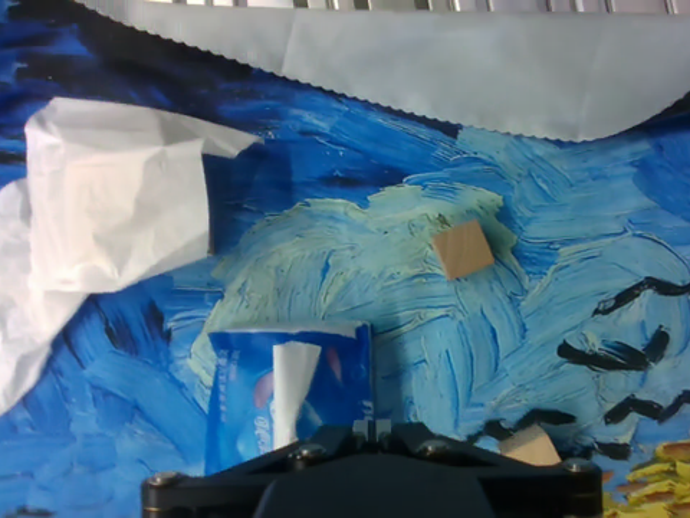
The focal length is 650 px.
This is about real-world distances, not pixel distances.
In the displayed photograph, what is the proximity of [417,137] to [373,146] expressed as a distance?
0.096 ft

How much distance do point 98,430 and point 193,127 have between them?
19.8 cm

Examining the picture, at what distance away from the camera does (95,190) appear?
36.5cm

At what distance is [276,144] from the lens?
42.3cm

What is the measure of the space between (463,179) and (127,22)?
0.230 metres

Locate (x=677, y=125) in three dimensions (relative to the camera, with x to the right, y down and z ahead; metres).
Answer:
(0.213, -0.085, 0.405)

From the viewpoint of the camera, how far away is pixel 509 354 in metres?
0.404

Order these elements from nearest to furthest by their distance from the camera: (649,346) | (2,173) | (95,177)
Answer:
(95,177), (649,346), (2,173)

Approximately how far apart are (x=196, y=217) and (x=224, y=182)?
0.065 m

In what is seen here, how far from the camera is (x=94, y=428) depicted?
16.56 inches

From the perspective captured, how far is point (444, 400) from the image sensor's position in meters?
0.405

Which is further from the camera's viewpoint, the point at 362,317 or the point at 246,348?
the point at 362,317

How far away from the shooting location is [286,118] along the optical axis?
424 millimetres

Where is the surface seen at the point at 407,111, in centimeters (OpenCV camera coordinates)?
(4.0, -9.5, 41.8)

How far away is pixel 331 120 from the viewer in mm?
422

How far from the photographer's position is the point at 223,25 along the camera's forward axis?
1.336ft

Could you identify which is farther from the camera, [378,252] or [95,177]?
[378,252]

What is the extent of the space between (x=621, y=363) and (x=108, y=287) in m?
0.309

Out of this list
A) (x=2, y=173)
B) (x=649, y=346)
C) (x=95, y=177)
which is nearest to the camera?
(x=95, y=177)

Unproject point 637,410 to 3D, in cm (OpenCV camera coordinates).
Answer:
(18.2, 9.5, 39.7)

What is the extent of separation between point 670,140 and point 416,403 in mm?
234

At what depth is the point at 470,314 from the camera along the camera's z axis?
16.05 inches

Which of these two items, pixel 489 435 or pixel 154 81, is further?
pixel 154 81
